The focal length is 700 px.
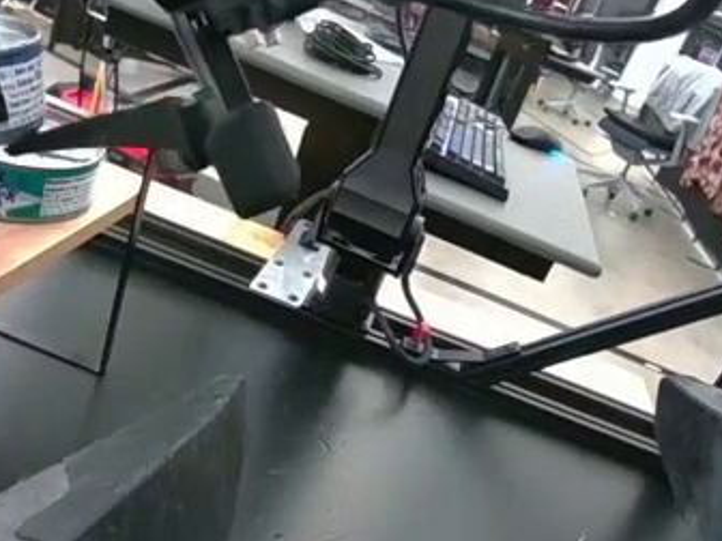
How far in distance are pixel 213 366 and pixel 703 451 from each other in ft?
1.626

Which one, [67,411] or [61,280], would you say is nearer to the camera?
[67,411]

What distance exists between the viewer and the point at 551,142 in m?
1.419

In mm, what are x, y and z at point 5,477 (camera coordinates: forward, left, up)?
(405, 204, -119)

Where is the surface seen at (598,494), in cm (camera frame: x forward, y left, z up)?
(57.7, -20.2, -19.1)

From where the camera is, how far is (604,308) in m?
3.052

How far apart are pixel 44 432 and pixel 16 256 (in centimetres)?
15.4

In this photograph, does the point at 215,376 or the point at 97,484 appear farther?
the point at 215,376

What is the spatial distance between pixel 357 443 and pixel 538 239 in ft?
1.572

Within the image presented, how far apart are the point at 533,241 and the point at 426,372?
0.340m

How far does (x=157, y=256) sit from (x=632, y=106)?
17.646 feet

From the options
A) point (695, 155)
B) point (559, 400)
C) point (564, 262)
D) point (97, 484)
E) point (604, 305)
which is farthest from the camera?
point (695, 155)

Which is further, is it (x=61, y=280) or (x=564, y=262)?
(x=564, y=262)

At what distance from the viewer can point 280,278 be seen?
670 mm

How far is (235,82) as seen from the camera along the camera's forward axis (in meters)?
0.271

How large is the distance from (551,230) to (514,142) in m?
0.446

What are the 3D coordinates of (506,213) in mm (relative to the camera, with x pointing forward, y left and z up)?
(958, -202, 78)

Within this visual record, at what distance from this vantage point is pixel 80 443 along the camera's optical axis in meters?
0.445

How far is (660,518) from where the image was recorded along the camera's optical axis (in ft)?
1.892

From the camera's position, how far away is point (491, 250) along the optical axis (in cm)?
92.5

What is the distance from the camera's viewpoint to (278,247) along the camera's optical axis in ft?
2.456

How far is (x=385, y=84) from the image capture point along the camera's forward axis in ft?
3.239

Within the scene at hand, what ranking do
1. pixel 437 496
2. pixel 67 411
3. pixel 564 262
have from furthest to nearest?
1. pixel 564 262
2. pixel 437 496
3. pixel 67 411
